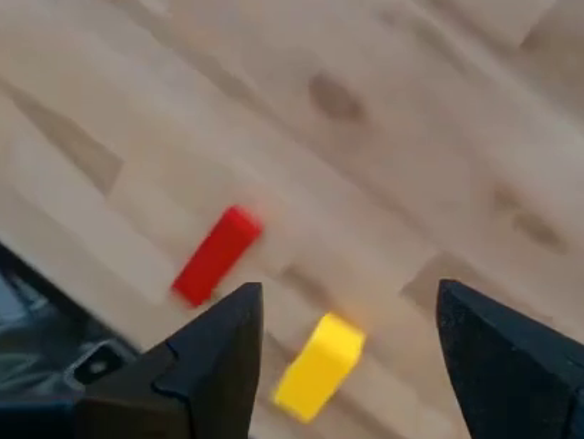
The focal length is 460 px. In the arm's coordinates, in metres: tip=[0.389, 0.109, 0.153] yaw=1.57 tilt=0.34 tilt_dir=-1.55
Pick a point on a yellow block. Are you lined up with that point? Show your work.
Yellow block: at (322, 367)
Where the gripper would land: (429, 158)
Offset right in the image ≈ -0.048 m
Offset up in the image ≈ -0.125 m
Image right, in the arm's axes = (cos(yaw), sin(yaw)) = (cos(1.57), sin(1.57)) = (0.001, 1.000)
Image up, in the arm's axes = (-sin(yaw), cos(yaw)) = (-1.000, 0.001)
Move = offset right × image right + offset up × image up = -0.048 × (0.001, 1.000) + (-0.125) × (-1.000, 0.001) = (0.125, -0.048) m
Target = tip + move = (0.389, 0.109) + (0.125, -0.048) = (0.514, 0.061) m
Distance to move = √(0.125² + (-0.048)²) = 0.134 m
Lined up (within 0.02 m)? 0.134 ≥ 0.02, so no
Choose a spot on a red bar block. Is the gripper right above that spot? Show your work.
Red bar block: at (237, 231)
Where the gripper would land: (429, 158)
Offset right in the image ≈ -0.107 m
Offset up in the image ≈ -0.049 m
Image right, in the arm's axes = (cos(yaw), sin(yaw)) = (cos(1.57), sin(1.57)) = (0.001, 1.000)
Image up, in the arm's axes = (-sin(yaw), cos(yaw)) = (-1.000, 0.001)
Move = offset right × image right + offset up × image up = -0.107 × (0.001, 1.000) + (-0.049) × (-1.000, 0.001) = (0.049, -0.107) m
Target = tip + move = (0.389, 0.109) + (0.049, -0.107) = (0.438, 0.002) m
Distance to move = √(0.049² + (-0.107)²) = 0.118 m
Lined up (within 0.02 m)? 0.118 ≥ 0.02, so no
